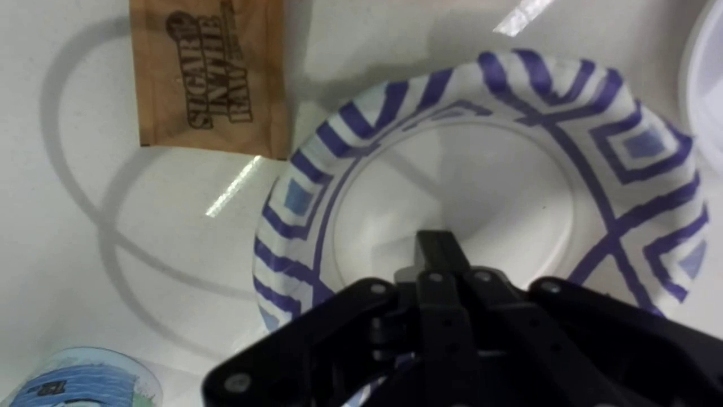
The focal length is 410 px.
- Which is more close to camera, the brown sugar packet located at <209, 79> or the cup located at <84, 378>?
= brown sugar packet
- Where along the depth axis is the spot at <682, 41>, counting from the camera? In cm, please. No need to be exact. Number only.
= 15
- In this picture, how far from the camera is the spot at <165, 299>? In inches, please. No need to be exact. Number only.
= 8
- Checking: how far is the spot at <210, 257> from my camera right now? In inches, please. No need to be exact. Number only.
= 7
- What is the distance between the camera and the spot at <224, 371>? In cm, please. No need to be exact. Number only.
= 9
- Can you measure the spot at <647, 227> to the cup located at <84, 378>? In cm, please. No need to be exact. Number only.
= 24
